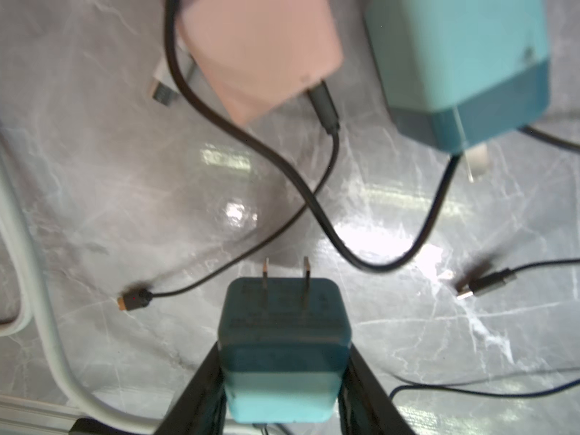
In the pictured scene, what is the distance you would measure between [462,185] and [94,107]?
165mm

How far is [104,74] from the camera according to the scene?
0.097 metres

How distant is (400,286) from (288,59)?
0.120 m

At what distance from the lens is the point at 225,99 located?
7.6 centimetres

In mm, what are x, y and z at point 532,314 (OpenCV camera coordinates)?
(136, 51, 141)

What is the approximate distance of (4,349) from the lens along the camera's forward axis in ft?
0.588

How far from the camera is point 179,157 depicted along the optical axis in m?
0.110

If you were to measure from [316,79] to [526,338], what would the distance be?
18.6cm

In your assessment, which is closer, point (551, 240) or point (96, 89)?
point (96, 89)

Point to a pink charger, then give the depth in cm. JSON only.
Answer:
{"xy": [260, 56], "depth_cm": 6.9}

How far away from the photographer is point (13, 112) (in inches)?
4.12

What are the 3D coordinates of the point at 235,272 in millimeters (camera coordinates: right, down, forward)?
(-31, 29, 137)

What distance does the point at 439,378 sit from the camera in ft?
0.553

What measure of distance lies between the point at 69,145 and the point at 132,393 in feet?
0.613

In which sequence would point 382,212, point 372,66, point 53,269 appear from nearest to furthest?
point 372,66 → point 382,212 → point 53,269

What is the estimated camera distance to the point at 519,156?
104 millimetres

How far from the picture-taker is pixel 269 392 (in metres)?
0.082

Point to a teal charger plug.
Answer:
(283,338)

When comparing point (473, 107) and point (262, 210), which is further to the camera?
point (262, 210)
